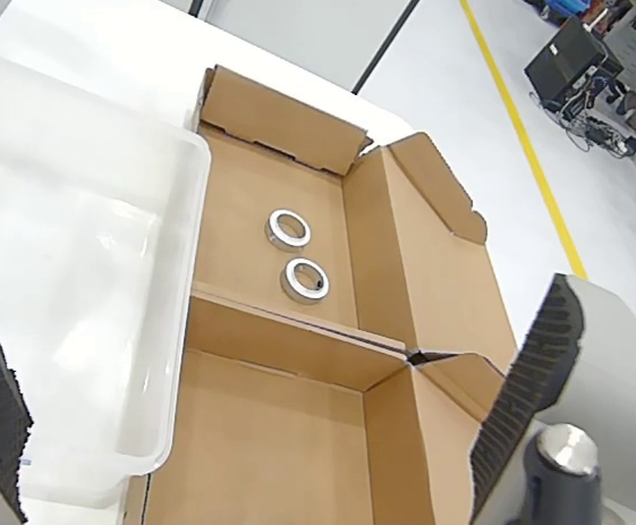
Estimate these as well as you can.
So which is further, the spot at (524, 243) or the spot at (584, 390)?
The spot at (524, 243).

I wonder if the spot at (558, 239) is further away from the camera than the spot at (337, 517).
Yes.

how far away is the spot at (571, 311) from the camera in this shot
About 0.097 m.

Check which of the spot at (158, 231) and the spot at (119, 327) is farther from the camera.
the spot at (158, 231)

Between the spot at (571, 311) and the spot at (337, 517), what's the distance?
Roughly 0.381 m in a straight line.

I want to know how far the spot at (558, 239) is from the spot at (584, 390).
Best guess: 2.797 m.

